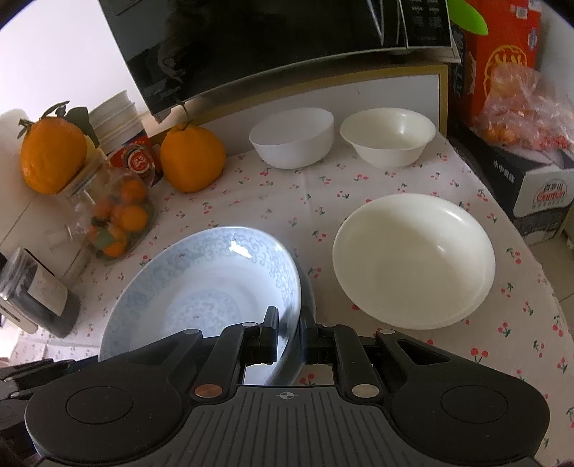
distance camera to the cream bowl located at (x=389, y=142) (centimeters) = 31.2
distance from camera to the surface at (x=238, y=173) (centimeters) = 36.1
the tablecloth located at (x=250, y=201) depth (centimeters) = 31.1
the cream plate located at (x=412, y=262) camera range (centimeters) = 20.3
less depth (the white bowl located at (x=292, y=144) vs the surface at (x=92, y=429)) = surface at (x=92, y=429)
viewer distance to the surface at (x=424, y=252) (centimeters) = 20.0
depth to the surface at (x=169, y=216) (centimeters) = 33.3
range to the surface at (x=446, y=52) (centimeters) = 28.7
